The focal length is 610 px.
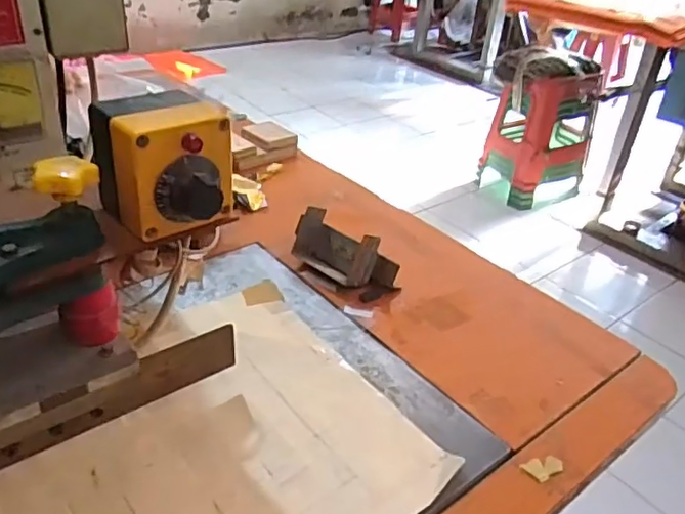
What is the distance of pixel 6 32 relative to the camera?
1.768 feet

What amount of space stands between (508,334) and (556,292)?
2069 mm

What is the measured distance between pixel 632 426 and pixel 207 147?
45.2 cm

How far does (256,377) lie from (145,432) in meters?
0.107

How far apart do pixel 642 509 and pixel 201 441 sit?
1.339 metres

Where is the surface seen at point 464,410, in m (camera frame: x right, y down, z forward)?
(0.110, 0.138, 0.551)

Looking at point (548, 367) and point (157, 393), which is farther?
point (548, 367)

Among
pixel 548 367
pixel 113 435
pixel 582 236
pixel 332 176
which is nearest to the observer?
pixel 113 435

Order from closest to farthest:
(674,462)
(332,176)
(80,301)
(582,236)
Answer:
1. (80,301)
2. (332,176)
3. (674,462)
4. (582,236)

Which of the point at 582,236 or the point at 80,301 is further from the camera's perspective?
the point at 582,236

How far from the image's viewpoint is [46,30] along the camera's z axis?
557mm

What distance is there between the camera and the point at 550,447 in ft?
1.735

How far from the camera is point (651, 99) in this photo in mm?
2557

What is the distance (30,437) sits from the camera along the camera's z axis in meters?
0.406

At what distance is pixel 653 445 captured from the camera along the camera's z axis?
68.08 inches

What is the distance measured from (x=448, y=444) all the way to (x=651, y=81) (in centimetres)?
241.6

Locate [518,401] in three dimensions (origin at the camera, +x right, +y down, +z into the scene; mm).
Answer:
(162, 133, 561)

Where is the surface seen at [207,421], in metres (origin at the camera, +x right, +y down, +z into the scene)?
(-0.115, 0.140, 0.521)

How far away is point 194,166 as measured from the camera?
1.318 feet

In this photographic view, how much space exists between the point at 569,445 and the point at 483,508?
11.2 cm

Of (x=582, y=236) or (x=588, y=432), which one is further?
(x=582, y=236)

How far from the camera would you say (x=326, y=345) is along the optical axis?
0.611 metres

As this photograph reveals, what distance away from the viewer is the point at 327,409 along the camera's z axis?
0.540 metres
